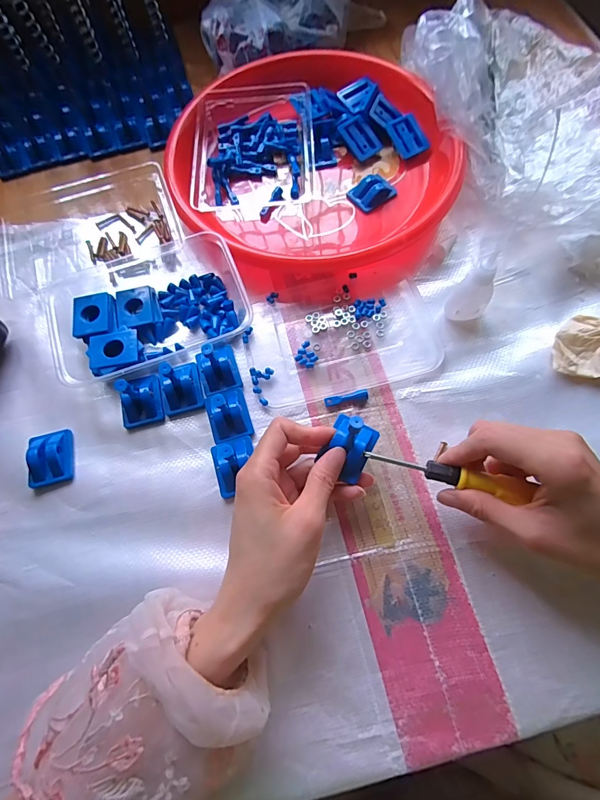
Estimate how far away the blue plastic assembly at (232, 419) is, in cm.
32.4
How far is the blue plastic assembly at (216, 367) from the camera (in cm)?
33.3
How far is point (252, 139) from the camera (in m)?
0.399
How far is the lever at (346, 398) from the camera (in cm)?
33.0
